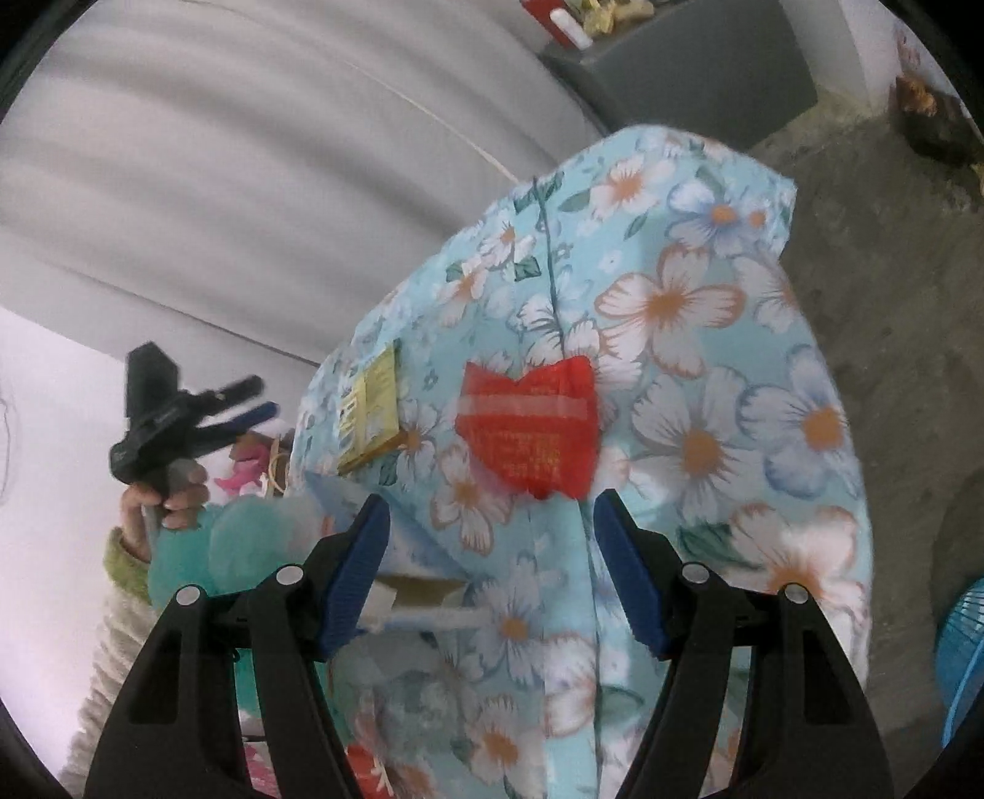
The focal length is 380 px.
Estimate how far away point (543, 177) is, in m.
0.27
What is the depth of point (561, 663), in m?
0.14
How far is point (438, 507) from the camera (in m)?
0.23
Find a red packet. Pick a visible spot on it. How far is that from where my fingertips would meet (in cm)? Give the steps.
Where the fingertips would meet: pixel (492, 515), depth ≈ 12.9 cm
Red packet: pixel (531, 431), depth ≈ 16.9 cm
Ahead = object depth - fingertip depth = 16.9 - 12.9 = 4.0 cm
Right of the fingertips ≈ 1.7 cm
Down from the fingertips ≈ -2.7 cm
Straight-line distance = sqrt(ahead^2 + right^2 + down^2) = sqrt(4.0^2 + 1.7^2 + (-2.7)^2) = 5.1 cm
